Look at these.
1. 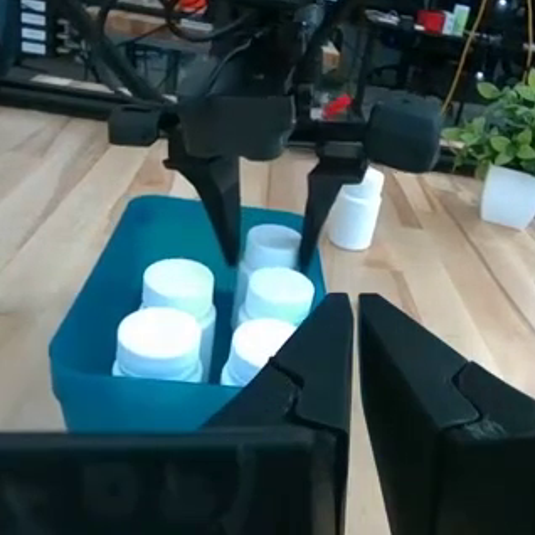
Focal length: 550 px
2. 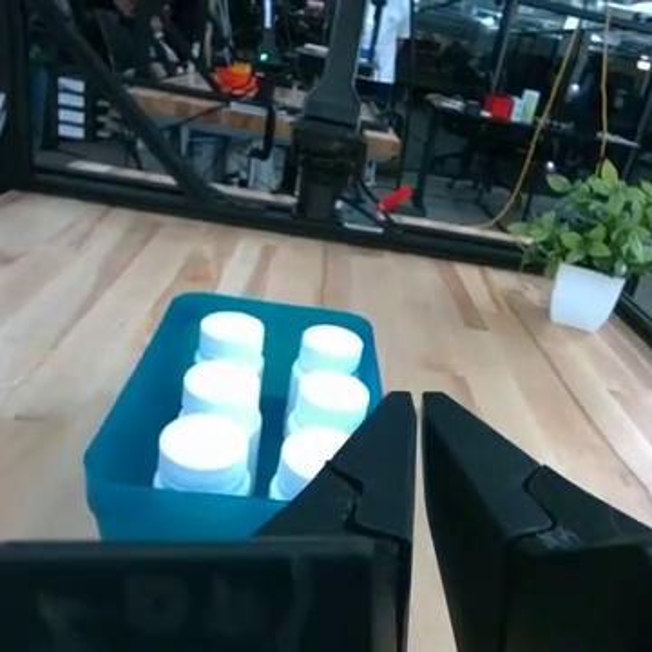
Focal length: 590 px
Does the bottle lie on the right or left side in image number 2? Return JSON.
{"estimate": "left"}
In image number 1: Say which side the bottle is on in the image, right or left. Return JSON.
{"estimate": "left"}
